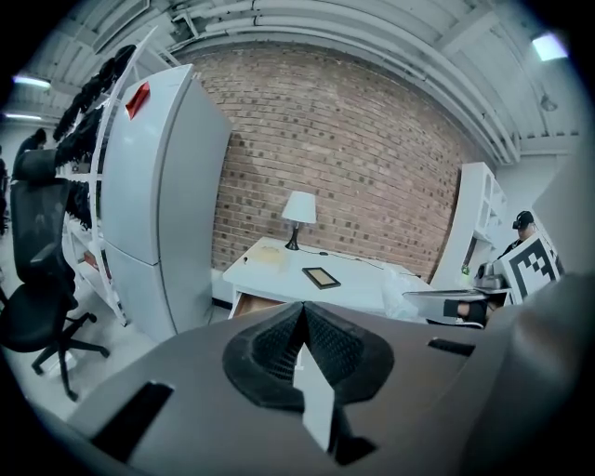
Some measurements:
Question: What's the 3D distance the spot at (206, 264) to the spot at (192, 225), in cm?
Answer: I get 37.2 cm.

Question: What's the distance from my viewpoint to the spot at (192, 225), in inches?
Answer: It's about 27.3 in away.

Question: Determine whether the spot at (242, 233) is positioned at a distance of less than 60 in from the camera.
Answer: yep

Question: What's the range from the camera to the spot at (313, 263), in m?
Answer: The camera is 0.759 m from the spot at (313, 263).

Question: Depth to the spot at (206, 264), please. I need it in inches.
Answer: Depth: 36.7 in.

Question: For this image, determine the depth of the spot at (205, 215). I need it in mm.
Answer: It's 808 mm away.

